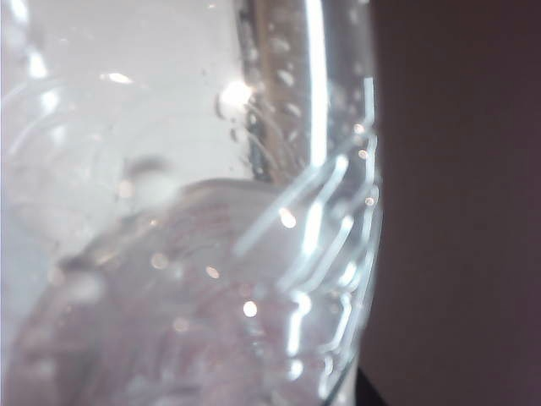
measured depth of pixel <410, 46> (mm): 447
